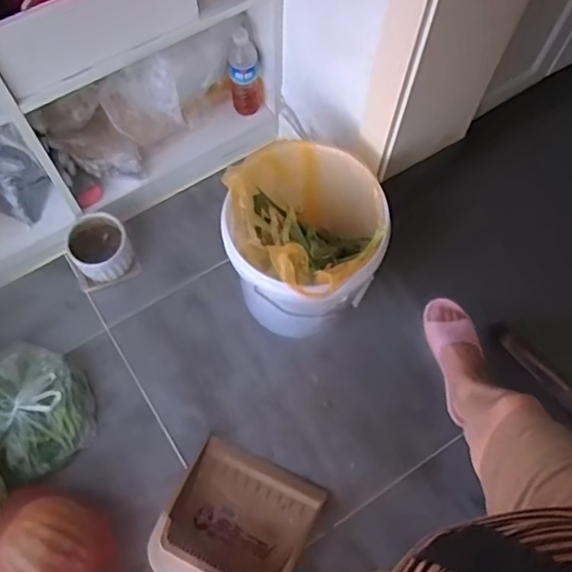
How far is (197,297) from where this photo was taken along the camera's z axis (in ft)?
4.076

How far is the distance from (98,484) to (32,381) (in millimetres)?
232

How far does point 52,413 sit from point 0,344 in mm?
263

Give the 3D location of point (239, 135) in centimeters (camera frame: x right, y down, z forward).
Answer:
(-10.9, -35.0, 136.4)

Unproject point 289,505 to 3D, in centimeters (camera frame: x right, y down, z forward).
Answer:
(0.7, 40.7, 108.8)

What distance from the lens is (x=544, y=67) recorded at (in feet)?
4.238

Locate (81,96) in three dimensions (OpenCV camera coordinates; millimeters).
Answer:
(-388, -359, 1112)

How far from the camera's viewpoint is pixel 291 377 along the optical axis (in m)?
1.216

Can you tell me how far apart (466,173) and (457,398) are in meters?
0.740

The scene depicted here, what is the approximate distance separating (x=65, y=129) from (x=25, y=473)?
64.4cm

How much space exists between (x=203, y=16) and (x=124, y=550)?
3.142 ft

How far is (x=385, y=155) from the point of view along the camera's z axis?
1040 mm

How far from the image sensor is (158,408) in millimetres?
1166

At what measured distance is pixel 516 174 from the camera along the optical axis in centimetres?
159.7

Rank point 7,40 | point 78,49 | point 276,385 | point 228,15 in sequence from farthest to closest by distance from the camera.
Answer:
1. point 276,385
2. point 228,15
3. point 78,49
4. point 7,40

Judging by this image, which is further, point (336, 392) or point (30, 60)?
point (336, 392)

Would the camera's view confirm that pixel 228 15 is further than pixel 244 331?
No

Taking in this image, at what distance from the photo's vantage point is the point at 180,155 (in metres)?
1.288

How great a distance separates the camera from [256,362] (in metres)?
1.215

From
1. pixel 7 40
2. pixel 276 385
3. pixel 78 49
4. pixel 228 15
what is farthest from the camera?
pixel 276 385

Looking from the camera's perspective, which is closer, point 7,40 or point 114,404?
point 7,40

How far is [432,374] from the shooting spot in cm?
122.4

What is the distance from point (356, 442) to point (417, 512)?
17.0 cm
